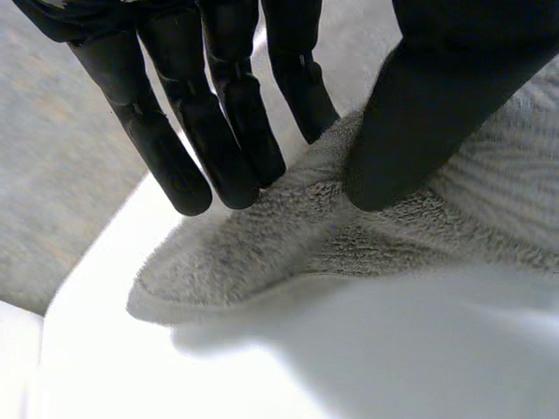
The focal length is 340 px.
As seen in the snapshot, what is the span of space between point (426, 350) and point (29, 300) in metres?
0.563

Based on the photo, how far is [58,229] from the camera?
49.4 cm

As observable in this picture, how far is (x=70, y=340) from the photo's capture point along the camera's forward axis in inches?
14.01

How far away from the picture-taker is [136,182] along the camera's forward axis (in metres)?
0.539

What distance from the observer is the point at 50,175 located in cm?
47.6

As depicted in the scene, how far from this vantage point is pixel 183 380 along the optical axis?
0.645 feet

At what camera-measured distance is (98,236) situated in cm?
52.3

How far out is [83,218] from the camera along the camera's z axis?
509 mm

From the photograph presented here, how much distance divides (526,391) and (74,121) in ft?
1.816

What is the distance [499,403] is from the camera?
0.323 ft

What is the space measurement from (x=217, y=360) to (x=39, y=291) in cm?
44.6

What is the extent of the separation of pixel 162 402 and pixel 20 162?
0.419 m

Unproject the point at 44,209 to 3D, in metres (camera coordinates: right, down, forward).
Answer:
(-0.333, -0.004, 0.481)

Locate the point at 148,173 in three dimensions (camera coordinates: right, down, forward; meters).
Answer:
(-0.210, -0.062, 0.544)

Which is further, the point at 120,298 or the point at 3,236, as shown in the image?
the point at 3,236

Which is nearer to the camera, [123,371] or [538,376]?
[538,376]

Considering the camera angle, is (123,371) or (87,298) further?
(87,298)
